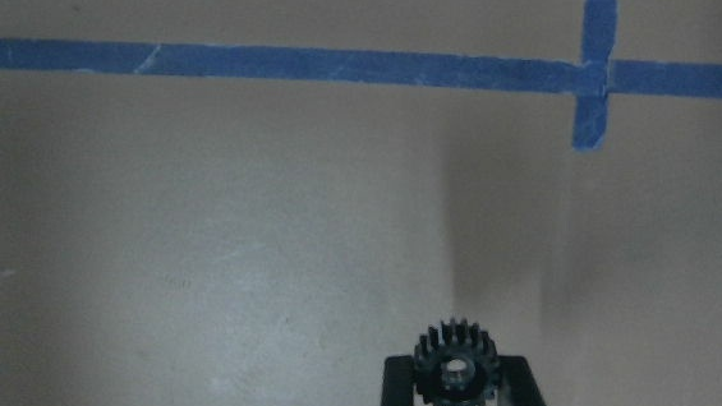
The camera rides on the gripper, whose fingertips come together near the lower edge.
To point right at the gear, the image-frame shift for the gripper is up.
